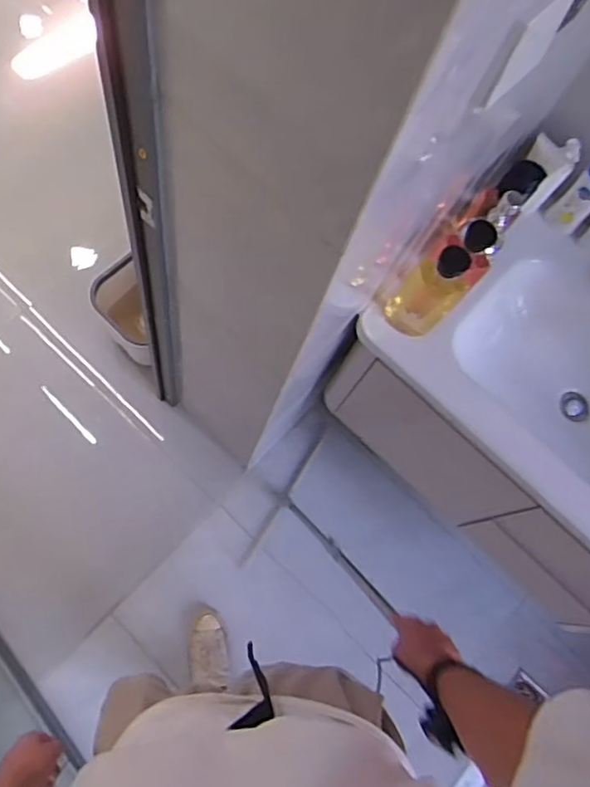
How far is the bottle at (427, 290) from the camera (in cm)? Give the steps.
Edge pixels: (466, 250), (393, 327)
True span ≈ 17.2 cm
Span in the image = sqrt((466 - 393)^2 + (327 - 250)^2) = 106 px
Focal length ≈ 610 px
Distance from the camera = focal length * true span / span in the image = 610 * 17.2 / 106 = 99.0 cm
